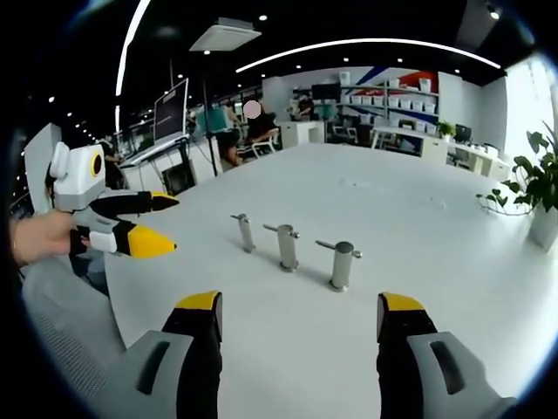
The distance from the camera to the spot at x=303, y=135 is 346.6 cm.
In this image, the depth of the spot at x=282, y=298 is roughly 20.4 cm.
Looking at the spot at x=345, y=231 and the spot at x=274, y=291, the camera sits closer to the spot at x=274, y=291.
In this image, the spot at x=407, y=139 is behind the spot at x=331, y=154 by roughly 292.5 cm.
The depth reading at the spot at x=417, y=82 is 323.2 cm.
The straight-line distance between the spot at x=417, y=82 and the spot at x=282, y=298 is 596.1 cm.
